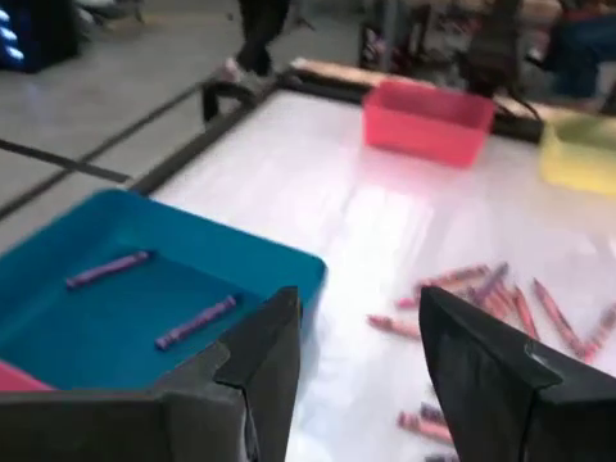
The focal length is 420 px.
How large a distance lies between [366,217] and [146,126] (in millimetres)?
2260

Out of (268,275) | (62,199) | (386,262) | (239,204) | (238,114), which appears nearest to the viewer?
(268,275)

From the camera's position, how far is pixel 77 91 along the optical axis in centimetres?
281.6

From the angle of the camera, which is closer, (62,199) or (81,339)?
(81,339)

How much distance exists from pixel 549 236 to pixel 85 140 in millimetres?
2374

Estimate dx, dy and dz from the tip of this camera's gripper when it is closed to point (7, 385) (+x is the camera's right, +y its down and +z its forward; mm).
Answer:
(-219, 85, 177)

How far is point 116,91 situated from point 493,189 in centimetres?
287.1

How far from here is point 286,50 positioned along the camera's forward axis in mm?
3404

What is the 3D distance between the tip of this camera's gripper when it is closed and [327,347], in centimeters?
28.6

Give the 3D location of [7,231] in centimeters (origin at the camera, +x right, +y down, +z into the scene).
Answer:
(-119.3, 0.3, 167.3)

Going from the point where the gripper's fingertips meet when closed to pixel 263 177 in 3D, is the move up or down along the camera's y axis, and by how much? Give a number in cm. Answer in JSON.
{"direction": "up", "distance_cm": 9.7}

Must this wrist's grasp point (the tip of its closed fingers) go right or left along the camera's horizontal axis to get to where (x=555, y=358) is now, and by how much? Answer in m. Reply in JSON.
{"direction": "right", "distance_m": 0.026}

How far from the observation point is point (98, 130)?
2.397 meters

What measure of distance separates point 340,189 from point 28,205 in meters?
1.734

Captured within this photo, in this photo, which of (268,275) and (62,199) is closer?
(268,275)

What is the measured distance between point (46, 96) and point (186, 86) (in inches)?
34.56

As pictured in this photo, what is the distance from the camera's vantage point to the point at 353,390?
1.135 ft

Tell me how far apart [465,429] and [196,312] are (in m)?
0.352

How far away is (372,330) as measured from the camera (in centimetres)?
40.0

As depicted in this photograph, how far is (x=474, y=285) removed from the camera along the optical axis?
0.456m

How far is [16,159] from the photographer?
2.104 meters

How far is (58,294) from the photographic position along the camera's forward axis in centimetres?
40.2

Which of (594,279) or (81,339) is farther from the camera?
(594,279)

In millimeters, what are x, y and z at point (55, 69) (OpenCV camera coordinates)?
(-1858, -1188, 3115)

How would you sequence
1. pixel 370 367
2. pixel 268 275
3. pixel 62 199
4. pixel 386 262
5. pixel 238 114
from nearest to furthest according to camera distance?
pixel 370 367, pixel 268 275, pixel 386 262, pixel 238 114, pixel 62 199

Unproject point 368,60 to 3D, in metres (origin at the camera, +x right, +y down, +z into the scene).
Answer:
(0.469, -1.302, 3.179)

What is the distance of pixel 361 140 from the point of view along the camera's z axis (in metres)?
0.727
